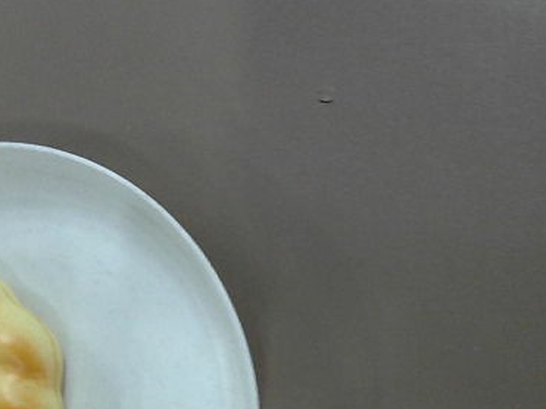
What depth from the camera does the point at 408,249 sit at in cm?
25.2

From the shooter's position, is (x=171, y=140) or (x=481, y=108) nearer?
(x=481, y=108)

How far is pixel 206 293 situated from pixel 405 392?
3.21 inches

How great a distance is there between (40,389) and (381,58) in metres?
0.18

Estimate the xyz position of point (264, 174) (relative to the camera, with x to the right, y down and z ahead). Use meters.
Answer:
(-0.003, -0.012, 0.265)

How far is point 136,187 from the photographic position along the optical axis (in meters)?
0.26

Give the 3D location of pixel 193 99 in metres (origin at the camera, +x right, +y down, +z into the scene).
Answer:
(-0.032, -0.042, 0.273)

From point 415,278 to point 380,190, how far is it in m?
0.04

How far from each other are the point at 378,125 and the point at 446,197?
0.122 ft

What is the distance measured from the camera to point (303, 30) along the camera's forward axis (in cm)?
26.6

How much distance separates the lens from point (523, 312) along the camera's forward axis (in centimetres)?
24.4

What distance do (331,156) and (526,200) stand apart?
0.07 meters

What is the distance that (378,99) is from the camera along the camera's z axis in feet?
0.85

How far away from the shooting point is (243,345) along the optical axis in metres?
0.25

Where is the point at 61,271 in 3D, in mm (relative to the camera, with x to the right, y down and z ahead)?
(-82, 26, 266)

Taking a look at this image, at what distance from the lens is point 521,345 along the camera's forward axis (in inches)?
9.56

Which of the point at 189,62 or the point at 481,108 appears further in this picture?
the point at 189,62

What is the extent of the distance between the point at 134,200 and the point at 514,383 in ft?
0.51

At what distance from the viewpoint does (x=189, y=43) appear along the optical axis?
27.5 cm

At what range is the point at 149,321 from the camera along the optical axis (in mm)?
258
